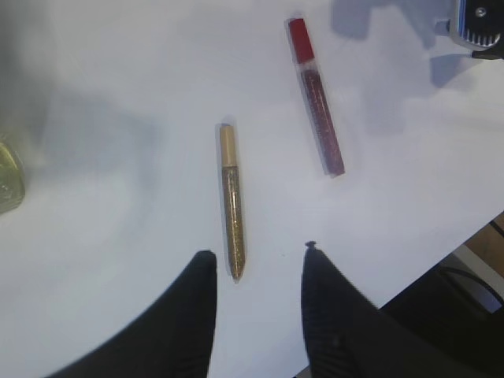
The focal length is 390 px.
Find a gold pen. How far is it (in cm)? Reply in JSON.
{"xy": [230, 163], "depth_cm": 31.0}
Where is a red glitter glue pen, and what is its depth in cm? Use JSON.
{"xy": [305, 57], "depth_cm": 30.9}
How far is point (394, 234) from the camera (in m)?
0.35
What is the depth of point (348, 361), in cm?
6.9
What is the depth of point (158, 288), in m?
0.33
